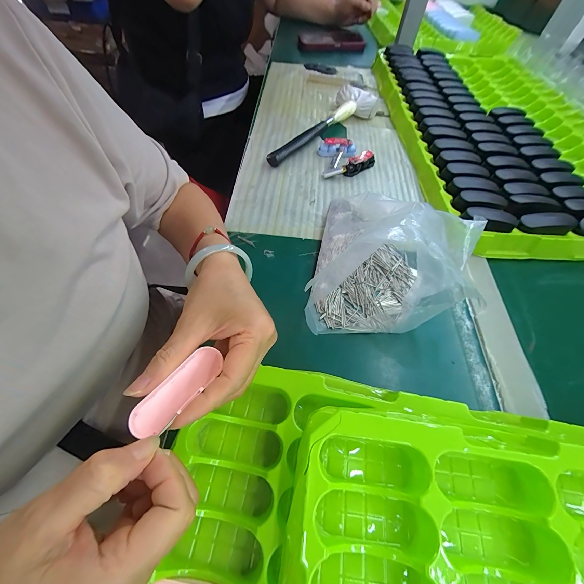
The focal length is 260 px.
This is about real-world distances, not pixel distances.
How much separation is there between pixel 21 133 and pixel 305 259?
250 mm

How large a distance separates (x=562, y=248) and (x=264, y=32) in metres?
2.263

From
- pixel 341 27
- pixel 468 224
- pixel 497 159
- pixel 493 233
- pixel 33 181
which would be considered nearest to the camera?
pixel 33 181

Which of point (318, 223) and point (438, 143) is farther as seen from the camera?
point (438, 143)

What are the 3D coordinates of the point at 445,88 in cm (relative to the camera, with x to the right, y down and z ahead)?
(29.4, -38.9, 50.1)

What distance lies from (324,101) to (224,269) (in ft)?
1.669

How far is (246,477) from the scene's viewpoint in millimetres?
205

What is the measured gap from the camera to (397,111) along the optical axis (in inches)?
19.17

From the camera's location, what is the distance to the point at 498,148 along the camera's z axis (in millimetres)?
409

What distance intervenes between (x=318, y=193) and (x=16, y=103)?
0.310m

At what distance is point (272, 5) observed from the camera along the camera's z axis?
80.5 centimetres

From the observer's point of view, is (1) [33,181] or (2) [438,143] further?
(2) [438,143]

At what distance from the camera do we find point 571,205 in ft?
1.128

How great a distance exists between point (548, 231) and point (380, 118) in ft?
1.141

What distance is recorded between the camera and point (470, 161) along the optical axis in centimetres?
37.9

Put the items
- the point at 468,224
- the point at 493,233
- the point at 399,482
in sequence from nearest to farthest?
the point at 399,482, the point at 468,224, the point at 493,233

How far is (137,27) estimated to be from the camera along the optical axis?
56.9cm

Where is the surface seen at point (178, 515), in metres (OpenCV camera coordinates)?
(-0.056, 0.111, 0.130)

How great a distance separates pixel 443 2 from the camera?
2.885 ft

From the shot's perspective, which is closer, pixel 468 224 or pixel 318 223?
pixel 468 224

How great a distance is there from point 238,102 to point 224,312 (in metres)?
0.771

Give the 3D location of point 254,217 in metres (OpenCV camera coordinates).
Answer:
(-0.051, -0.102, 0.359)

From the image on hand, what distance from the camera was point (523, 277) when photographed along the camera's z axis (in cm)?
33.1
